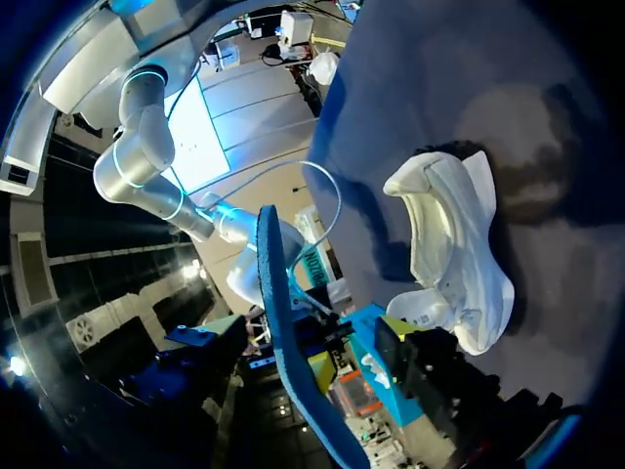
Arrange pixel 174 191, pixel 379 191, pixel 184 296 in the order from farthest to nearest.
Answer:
pixel 184 296 → pixel 174 191 → pixel 379 191

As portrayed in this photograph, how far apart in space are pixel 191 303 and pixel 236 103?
5.493 metres

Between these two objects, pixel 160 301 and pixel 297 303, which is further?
pixel 160 301

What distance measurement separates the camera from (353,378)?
265.4cm

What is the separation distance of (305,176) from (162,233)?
5.688 m

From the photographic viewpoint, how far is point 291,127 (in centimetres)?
206.6

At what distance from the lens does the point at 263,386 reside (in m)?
5.646

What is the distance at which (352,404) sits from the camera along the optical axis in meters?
2.287

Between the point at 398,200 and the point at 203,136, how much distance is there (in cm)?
179.8

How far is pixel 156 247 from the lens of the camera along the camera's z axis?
14.407 feet

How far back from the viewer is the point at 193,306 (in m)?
5.240

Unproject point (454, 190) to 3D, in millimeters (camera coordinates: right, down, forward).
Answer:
(135, -46, 156)

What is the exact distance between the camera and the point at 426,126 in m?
0.220

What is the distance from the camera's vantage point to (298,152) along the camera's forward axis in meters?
2.127

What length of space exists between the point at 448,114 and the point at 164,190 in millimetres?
586

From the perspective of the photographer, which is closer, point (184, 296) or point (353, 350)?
point (353, 350)

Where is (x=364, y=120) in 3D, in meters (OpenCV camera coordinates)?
(0.105, -0.232, 0.347)

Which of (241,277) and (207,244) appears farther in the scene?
(207,244)

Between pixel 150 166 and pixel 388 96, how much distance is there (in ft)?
1.379

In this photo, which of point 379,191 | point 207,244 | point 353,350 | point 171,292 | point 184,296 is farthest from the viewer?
point 184,296

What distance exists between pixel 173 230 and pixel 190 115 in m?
5.106

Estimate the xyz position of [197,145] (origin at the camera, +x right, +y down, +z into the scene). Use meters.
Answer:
(-1.017, -0.847, 1.515)

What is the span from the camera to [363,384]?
2.520 m
